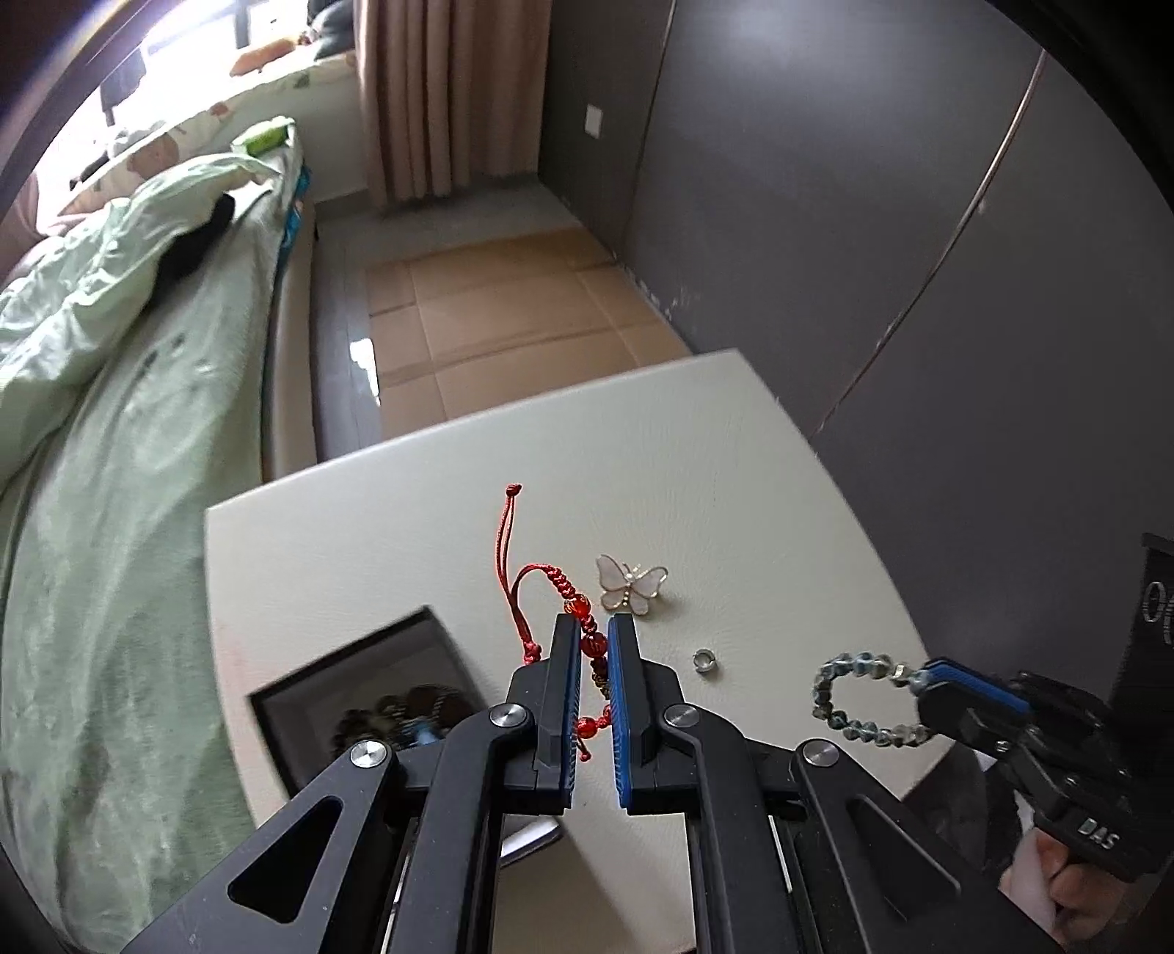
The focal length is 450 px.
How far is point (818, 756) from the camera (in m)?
0.062
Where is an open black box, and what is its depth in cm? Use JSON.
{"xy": [367, 698], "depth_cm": 18.7}
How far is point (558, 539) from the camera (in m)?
0.257
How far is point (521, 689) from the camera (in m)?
0.093
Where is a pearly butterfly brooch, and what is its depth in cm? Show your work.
Location: (629, 584)
Endpoints: (599, 582), (658, 594)
Size in the image = √((658 − 599)² + (594 − 582)²) = 60 px
Physical size ≈ 3.3 cm
Distance from the camera = focal length × physical size ÷ size in the image = 450 × 3.3 ÷ 60 = 24.8 cm
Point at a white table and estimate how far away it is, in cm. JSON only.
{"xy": [734, 478], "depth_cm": 28.8}
